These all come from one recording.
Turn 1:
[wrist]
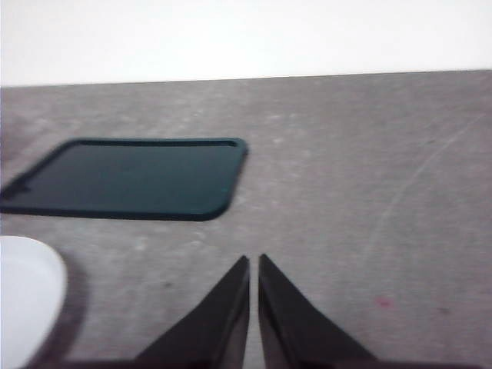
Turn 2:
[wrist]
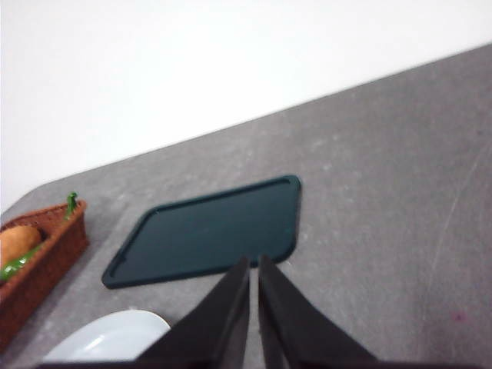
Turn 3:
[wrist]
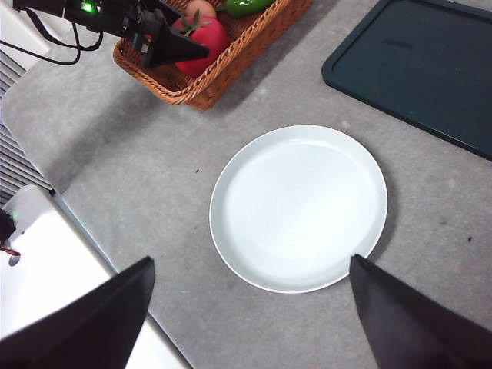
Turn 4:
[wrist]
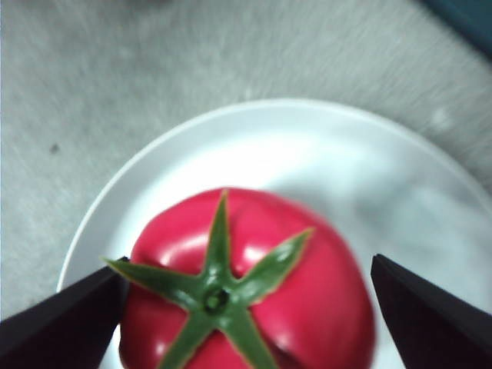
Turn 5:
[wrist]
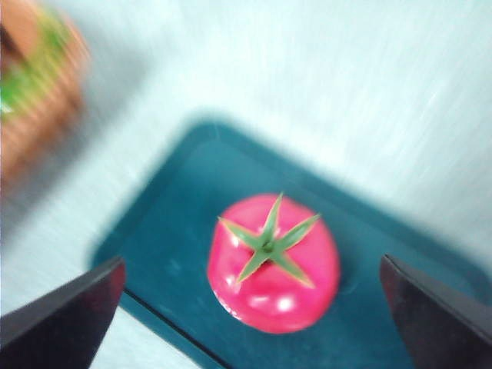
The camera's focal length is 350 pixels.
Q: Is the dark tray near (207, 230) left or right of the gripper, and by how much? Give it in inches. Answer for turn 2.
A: left: 2.4 in
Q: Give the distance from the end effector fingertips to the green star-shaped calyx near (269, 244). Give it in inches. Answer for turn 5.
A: approx. 2.6 in
